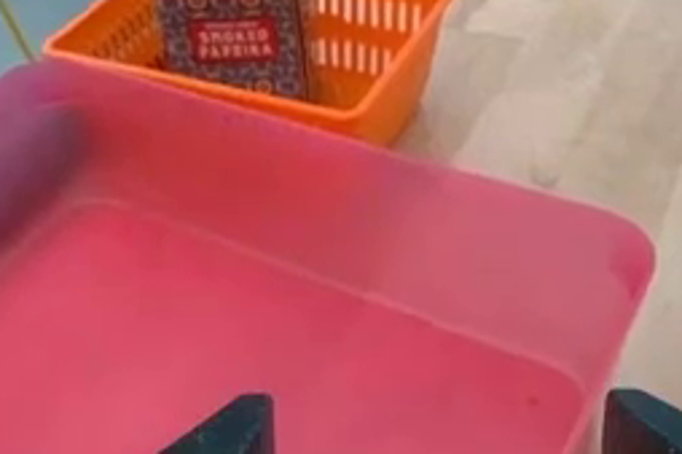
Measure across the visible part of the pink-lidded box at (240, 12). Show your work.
True size ~ 6.3 cm
Opposite edges: (157, 14), (305, 11)
Size in pixels = sqrt((305 - 157)**2 + (14 - 11)**2) = 148 px
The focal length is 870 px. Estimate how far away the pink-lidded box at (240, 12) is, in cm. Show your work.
Depth = focal length * true size / size in pixels = 870 * 6.3 / 148 = 37.0 cm
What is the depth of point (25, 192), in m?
0.360
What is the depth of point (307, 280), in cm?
34.0
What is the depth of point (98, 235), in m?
0.365
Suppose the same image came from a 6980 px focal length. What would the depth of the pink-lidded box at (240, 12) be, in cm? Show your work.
Depth = focal length * true size / size in pixels = 6980 * 6.3 / 148 = 297.1 cm
